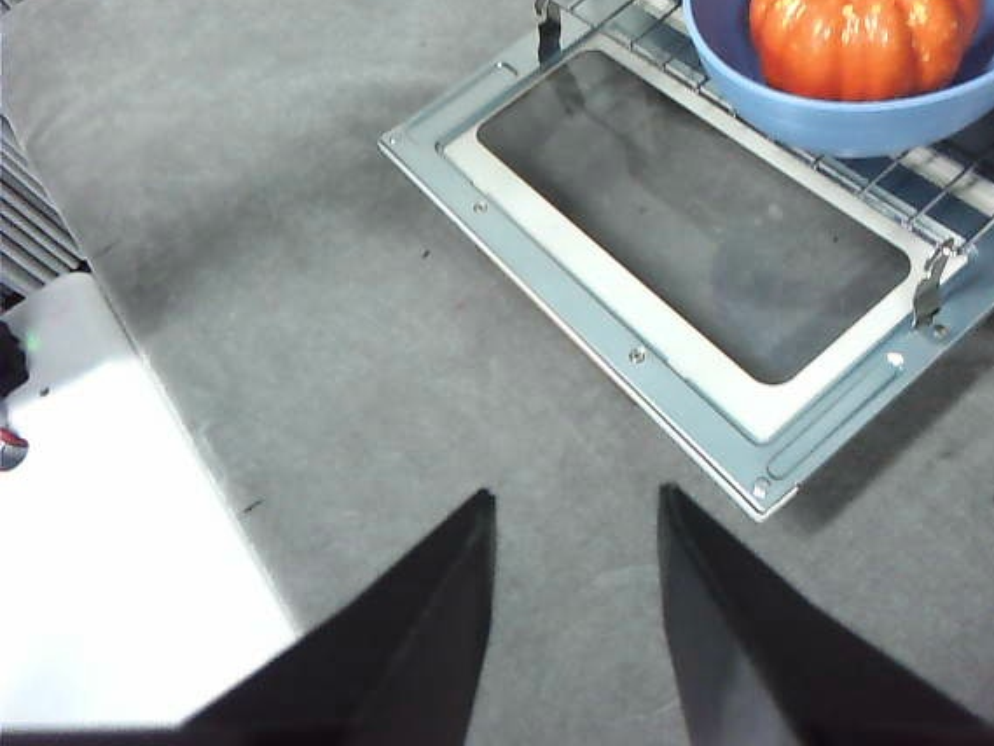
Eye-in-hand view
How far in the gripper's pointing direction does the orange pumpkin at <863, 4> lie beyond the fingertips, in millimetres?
195 mm

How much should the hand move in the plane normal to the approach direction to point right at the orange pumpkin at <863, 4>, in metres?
right by 0.101 m; up by 0.076 m

